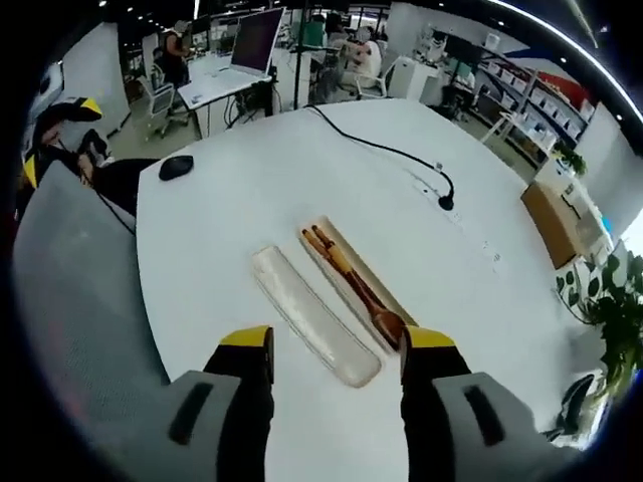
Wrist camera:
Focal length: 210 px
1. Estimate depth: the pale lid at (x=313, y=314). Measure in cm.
26.9 centimetres
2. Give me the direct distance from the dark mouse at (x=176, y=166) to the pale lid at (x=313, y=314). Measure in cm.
45.2 centimetres
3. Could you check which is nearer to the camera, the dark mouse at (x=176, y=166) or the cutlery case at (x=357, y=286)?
The cutlery case
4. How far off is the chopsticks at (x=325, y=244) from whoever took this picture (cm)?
32.1 centimetres
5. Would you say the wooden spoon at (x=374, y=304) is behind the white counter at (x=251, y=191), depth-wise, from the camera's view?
No
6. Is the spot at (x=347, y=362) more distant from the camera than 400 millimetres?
No
